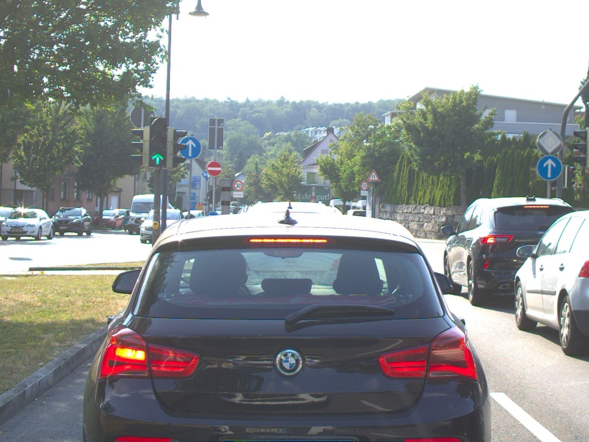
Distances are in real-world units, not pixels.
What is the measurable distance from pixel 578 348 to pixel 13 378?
221 inches

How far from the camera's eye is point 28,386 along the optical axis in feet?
31.0

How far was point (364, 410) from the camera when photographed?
193 inches

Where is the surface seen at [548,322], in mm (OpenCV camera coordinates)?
(2886, 1150, 14364)

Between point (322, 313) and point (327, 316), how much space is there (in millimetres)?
456

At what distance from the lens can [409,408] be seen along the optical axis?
16.5ft

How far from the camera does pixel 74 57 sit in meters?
17.9

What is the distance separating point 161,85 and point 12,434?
31.0 feet

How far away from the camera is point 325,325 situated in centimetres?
496

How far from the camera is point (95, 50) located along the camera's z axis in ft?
53.1

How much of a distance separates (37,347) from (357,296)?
701 centimetres

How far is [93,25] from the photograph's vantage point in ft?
55.0

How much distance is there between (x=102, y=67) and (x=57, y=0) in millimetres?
1303

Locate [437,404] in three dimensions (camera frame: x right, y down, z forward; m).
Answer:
(0.56, 0.72, 4.97)

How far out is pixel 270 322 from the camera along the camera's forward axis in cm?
507

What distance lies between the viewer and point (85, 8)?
15979mm

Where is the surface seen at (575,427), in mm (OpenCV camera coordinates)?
(1951, 1422, 8760)

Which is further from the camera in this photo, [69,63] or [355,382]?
[69,63]

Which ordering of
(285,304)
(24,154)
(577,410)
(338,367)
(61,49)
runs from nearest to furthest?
(338,367), (285,304), (577,410), (61,49), (24,154)

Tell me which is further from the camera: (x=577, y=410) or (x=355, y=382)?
(x=577, y=410)

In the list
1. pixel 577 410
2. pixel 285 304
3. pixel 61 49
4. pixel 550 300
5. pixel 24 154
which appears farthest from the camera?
pixel 24 154

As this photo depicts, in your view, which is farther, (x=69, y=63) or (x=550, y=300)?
(x=69, y=63)

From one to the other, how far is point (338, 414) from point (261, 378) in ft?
1.07
